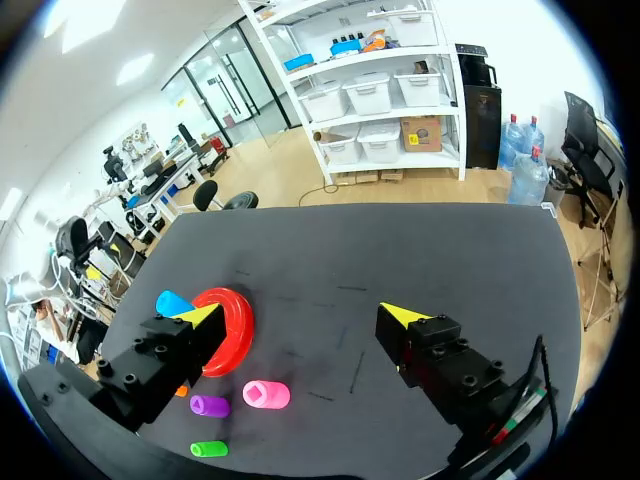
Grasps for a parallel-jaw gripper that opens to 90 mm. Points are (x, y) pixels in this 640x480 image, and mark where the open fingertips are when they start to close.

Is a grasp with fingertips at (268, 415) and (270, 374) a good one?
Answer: Yes

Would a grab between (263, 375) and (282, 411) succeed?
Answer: Yes

